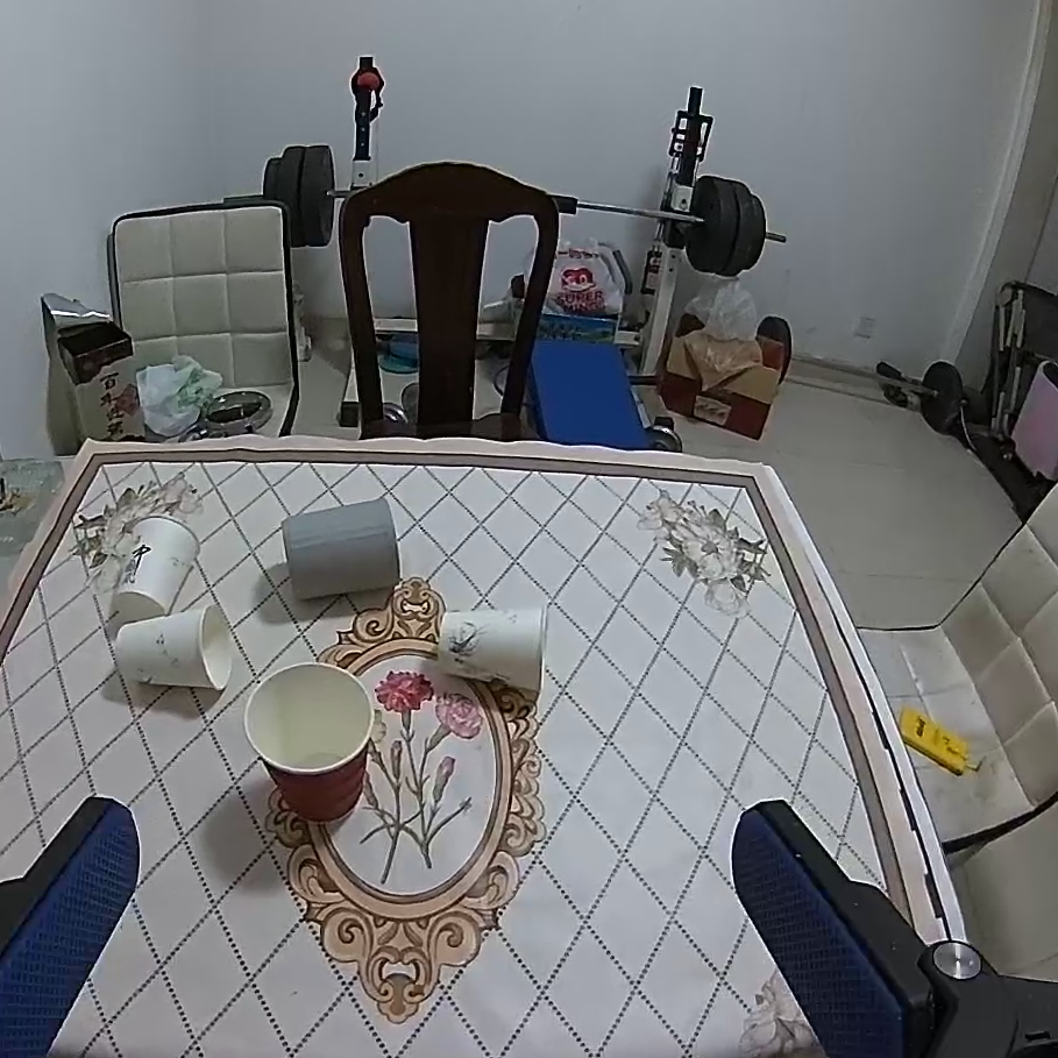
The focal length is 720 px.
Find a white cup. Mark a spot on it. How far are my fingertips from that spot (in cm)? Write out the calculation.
Where the fingertips would meet: pixel (439, 796), depth: about 12.9 cm
White cup: pixel (190, 646), depth: about 55.5 cm
Ahead = object depth - fingertip depth = 55.5 - 12.9 = 42.6 cm
Right of the fingertips: about -19.7 cm
Down from the fingertips: about 0.2 cm
Total distance = sqrt(ahead^2 + right^2 + down^2) = sqrt(42.6^2 + (-19.7)^2 + 0.2^2) = 46.9 cm
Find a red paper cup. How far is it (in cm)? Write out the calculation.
Location: (306, 715)
Edge pixels: (245, 731), (367, 749)
Span in the image = sqrt((367 - 245)^2 + (749 - 731)^2) = 123 px
Physical span: about 8.4 cm
Depth = focal length * physical span / span in the image = 720 * 8.4 / 123 = 49.2 cm
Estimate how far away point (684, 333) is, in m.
2.111
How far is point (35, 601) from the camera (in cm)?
66.5
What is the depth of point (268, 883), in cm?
48.5
